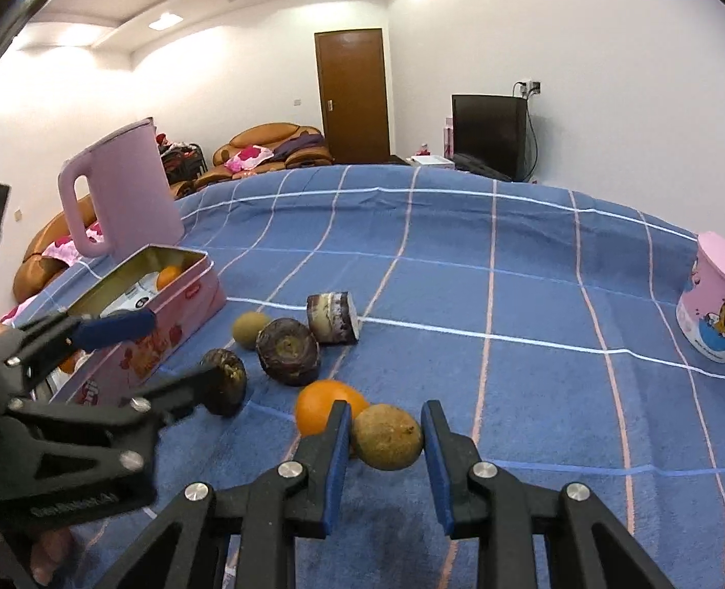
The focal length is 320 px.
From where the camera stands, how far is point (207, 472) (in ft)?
0.442

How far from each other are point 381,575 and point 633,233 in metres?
0.358

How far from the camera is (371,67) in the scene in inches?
137.04

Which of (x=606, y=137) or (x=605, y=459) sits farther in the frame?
(x=606, y=137)

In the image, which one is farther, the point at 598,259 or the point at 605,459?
the point at 598,259

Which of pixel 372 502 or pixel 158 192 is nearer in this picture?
pixel 372 502

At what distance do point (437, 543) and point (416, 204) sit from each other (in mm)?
303

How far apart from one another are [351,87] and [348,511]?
4.560 metres

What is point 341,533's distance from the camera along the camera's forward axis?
0.107 metres

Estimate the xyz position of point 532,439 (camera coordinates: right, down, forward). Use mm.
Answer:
(87, 73, 131)

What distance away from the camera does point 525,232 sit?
278mm

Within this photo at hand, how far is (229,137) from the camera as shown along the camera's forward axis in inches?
141.76

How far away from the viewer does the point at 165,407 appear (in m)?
0.099

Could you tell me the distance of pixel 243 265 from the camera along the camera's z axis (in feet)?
1.066

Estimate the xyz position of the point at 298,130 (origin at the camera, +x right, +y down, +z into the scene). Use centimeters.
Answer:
(-83.8, -210.1, 355.4)

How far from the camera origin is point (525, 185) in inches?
11.68

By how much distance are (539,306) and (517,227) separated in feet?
0.324
